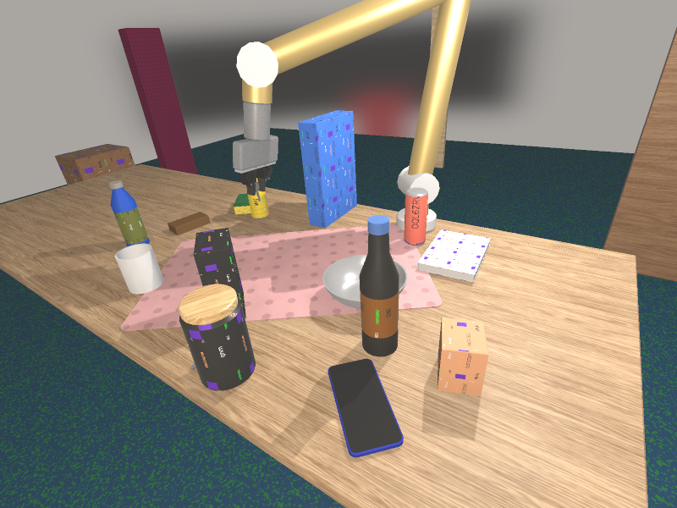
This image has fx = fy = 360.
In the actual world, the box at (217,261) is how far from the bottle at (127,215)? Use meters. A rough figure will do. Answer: About 0.48 m.
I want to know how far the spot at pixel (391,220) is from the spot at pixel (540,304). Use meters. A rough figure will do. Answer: About 0.47 m.
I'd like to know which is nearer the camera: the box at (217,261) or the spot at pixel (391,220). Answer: The box at (217,261).
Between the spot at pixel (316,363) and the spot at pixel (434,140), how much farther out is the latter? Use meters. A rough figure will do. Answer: About 0.27 m.
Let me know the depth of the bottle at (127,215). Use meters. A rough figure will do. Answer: About 0.95 m.
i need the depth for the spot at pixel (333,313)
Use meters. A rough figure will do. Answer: About 0.69 m.
